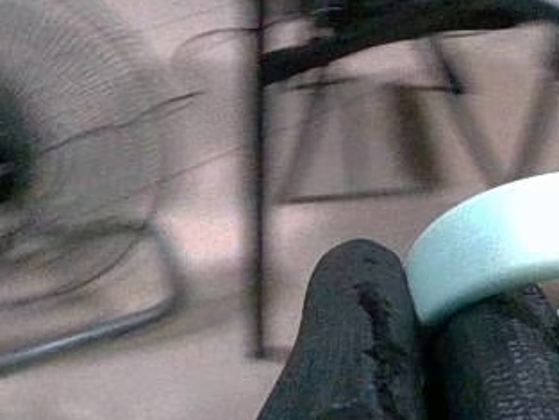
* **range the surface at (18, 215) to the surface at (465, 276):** 33 in.
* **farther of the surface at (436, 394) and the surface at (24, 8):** The surface at (24, 8).
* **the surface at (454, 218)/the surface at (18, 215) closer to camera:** The surface at (454, 218).
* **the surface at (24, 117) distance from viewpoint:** 33 in.
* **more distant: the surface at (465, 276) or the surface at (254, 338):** The surface at (254, 338).
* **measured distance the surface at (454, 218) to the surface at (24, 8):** 31 in.
